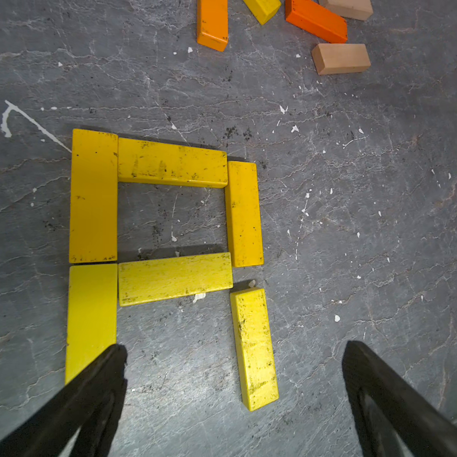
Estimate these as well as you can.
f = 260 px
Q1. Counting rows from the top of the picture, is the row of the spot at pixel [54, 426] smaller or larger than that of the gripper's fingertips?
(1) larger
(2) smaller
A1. (1)

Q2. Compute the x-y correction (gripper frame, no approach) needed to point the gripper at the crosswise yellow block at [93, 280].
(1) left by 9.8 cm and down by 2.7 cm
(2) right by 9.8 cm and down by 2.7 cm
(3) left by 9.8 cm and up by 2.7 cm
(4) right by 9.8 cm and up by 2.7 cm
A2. (1)

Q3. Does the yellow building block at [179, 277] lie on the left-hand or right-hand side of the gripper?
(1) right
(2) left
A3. (2)

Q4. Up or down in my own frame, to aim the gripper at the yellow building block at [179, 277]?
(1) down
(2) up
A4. (1)

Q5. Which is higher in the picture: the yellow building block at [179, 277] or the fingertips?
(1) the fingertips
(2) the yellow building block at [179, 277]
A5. (2)

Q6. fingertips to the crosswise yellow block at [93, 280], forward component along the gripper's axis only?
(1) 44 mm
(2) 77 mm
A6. (2)

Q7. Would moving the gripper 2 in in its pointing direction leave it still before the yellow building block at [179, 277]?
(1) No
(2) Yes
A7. (2)

